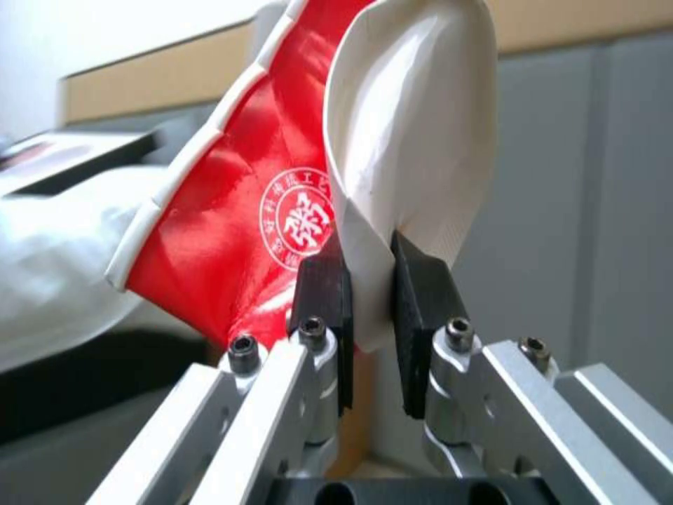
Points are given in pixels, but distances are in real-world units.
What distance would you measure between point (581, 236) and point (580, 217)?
0.03 m

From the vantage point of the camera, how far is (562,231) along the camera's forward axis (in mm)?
652

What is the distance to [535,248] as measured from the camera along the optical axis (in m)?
0.66

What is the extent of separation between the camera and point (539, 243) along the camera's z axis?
66.1 centimetres

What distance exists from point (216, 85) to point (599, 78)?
81.7cm

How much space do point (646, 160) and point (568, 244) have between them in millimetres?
182

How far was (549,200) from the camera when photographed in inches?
25.78

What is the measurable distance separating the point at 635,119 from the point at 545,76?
0.562ft

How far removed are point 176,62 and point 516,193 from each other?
2.694ft

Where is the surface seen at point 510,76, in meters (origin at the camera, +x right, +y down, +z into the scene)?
(0.341, -0.259, 0.666)

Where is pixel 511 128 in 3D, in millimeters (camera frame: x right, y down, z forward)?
(345, -184, 670)

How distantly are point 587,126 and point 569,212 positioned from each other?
4.98 inches

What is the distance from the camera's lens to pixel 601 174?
0.64 metres

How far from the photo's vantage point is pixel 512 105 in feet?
2.20

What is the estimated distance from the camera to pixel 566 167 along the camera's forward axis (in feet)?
2.13

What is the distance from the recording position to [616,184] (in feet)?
2.08

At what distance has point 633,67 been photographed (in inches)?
25.01

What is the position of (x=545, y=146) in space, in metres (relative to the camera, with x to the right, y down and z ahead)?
(0.405, -0.153, 0.655)
